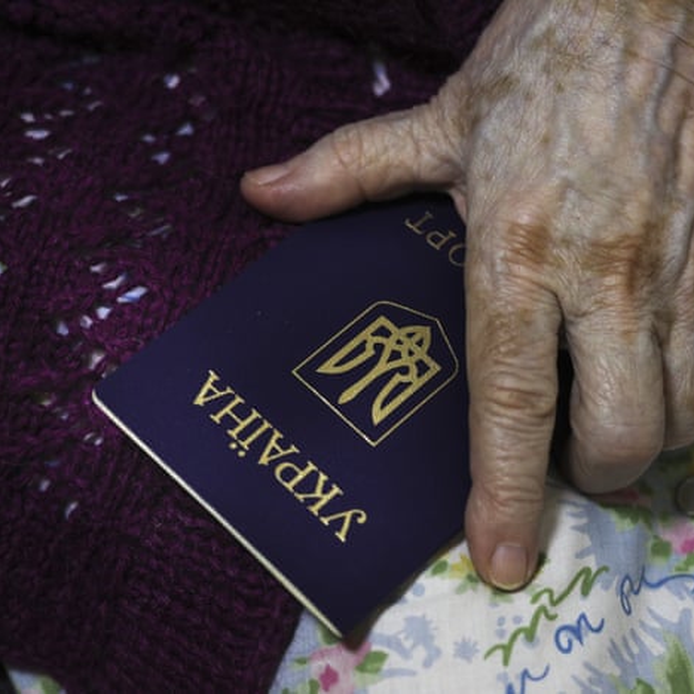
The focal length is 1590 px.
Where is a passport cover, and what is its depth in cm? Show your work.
Location: (320, 403)
Opposite edges: (284, 584), (364, 210)
Apparent size = sqrt((364 - 284)^2 + (584 - 210)^2) = 382 px
Physical size: about 9.7 cm
Depth = focal length * physical size / apparent size = 1590 * 9.7 / 382 = 40.4 cm
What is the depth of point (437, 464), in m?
0.41
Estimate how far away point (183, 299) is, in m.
0.41
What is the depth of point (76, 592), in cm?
40.2
